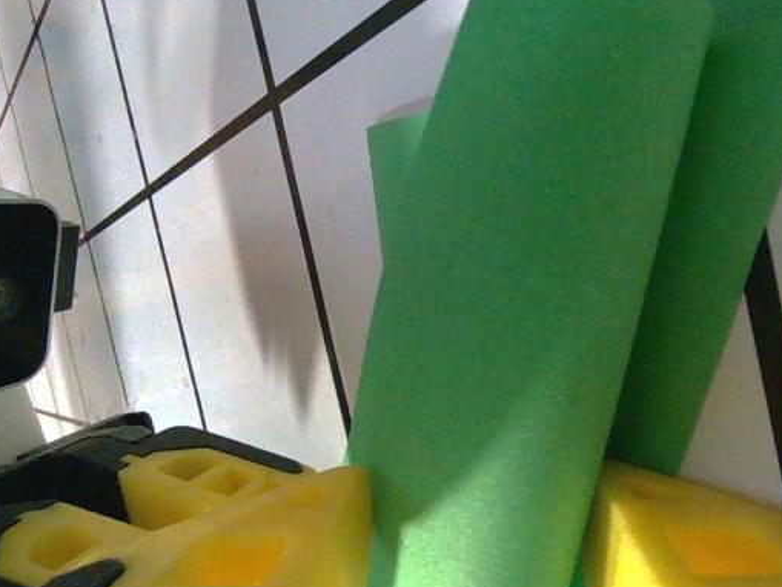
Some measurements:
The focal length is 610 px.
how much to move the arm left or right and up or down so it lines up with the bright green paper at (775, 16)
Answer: right 1.2 inches and up 2.7 inches
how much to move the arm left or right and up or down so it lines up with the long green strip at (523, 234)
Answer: right 0.2 inches and up 1.8 inches
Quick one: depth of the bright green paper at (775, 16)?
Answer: 2.5 inches
